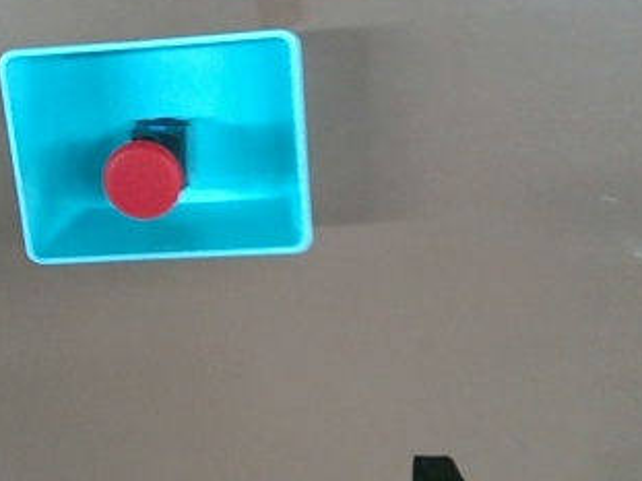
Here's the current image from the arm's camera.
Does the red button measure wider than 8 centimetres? No
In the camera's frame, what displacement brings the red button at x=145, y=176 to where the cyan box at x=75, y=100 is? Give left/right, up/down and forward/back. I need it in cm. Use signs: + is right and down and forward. [-5, -4, 8]
